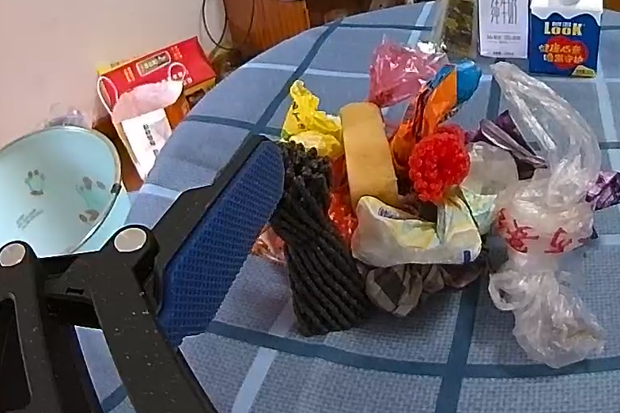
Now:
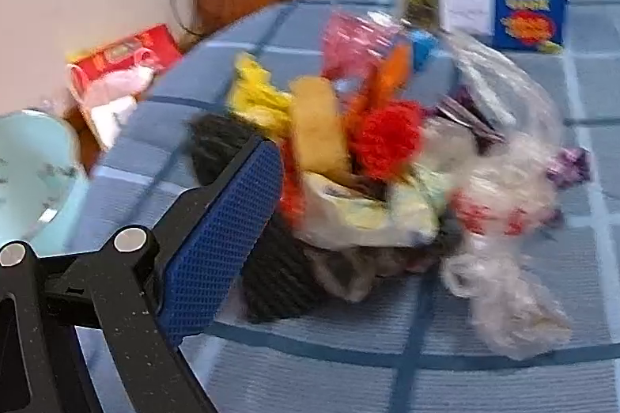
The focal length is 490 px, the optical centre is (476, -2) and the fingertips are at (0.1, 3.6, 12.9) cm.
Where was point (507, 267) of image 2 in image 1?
[548, 283]
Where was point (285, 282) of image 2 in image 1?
[336, 297]
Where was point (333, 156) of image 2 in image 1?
[383, 179]
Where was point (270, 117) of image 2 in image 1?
[321, 142]
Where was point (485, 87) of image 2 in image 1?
[528, 115]
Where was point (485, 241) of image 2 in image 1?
[527, 259]
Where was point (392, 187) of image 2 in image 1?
[442, 208]
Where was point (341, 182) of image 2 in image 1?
[392, 204]
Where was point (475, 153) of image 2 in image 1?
[516, 175]
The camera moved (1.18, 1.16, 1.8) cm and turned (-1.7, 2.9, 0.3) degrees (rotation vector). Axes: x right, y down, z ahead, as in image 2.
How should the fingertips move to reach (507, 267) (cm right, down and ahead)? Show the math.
Same point in image 1: (548, 283)
Lens distortion: too large to triangulate
Depth ≈ 21.4 cm
Right of the camera ≈ 1.6 cm
Down from the camera ≈ 13.2 cm
From the fingertips = (right, down, depth) - fingertips = (1.6, 13.2, 21.4) - (0.1, 3.6, 12.9) = (1.5, 9.6, 8.5) cm
Is that point where the fingertips would close? no
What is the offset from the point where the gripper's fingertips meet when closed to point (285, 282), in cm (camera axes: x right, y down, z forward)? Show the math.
Same point in image 1: (336, 297)
Lens distortion: too large to triangulate
Depth ≈ 20.5 cm
Right of the camera ≈ -9.7 cm
Down from the camera ≈ 14.5 cm
From the fingertips = (right, down, depth) - fingertips = (-9.7, 14.5, 20.5) - (0.1, 3.6, 12.9) = (-9.8, 10.9, 7.6) cm
Is that point where the fingertips would close? no
